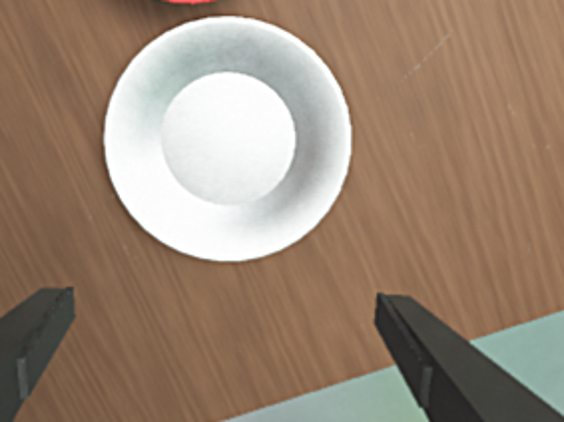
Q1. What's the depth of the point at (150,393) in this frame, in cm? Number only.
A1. 47.9

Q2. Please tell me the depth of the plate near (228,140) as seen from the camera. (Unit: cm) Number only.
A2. 40.3

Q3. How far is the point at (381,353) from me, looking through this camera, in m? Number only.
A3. 0.479

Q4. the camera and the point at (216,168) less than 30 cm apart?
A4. no

